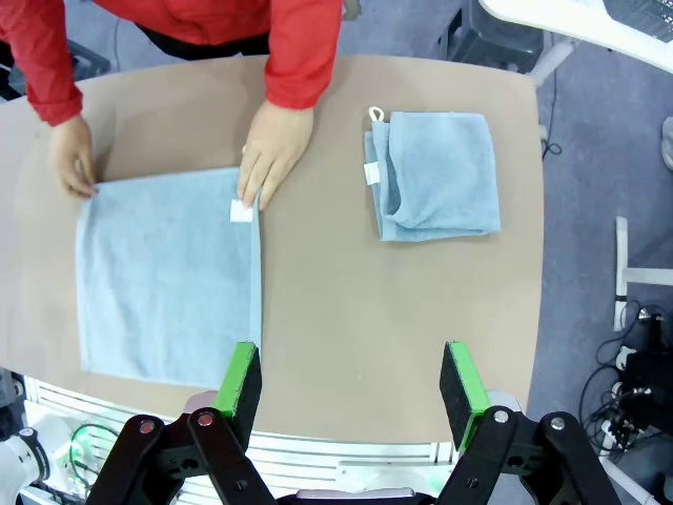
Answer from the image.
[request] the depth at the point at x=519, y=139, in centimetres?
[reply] Roughly 53.1 cm.
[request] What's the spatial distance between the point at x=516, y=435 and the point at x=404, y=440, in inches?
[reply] Estimated: 19.4 in.
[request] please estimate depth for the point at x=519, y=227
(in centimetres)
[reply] About 52.9 cm from the camera.
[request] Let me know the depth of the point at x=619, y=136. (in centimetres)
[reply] Looks like 137.8 cm.
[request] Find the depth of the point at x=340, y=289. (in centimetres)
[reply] Somewhere near 54.1 cm.
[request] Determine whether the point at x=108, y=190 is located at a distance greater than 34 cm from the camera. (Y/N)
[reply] Y
